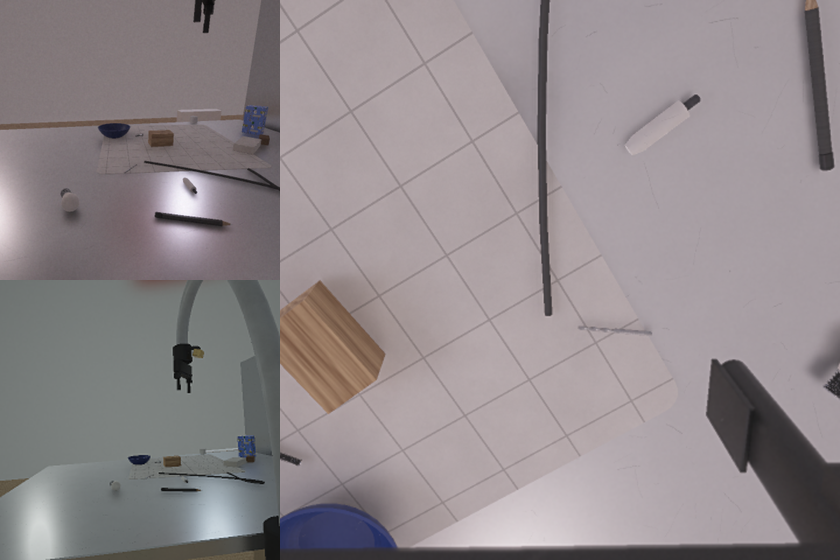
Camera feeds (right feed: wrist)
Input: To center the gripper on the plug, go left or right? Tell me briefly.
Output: Right, I think.
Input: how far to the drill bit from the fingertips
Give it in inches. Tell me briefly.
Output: My estimate: 13.0 inches.
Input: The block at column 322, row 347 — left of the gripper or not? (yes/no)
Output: Yes.
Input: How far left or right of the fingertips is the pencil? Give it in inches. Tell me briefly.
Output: Estimate: 8.0 inches right.
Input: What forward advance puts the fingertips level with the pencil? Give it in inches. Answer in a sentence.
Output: I'd say 11.7 inches.
